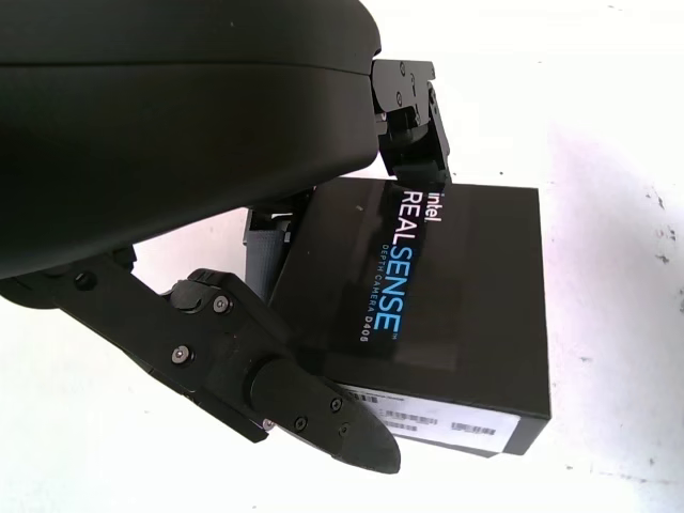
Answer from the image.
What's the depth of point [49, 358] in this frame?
235 mm.
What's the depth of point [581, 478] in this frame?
197 mm.
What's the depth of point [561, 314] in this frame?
237 mm.
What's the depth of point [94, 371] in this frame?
230 mm.
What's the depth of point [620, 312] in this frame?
238 mm.
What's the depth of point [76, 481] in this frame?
204 mm.
